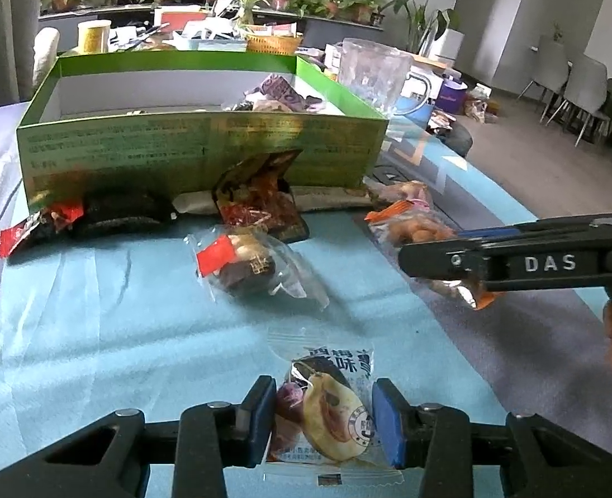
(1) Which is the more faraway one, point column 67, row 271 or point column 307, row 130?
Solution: point column 307, row 130
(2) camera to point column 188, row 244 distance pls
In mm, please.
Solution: about 260 mm
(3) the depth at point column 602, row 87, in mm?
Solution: about 2941 mm
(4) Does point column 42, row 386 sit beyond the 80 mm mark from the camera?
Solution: yes
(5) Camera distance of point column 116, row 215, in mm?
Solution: about 251 mm
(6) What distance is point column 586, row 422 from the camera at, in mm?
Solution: about 198 mm
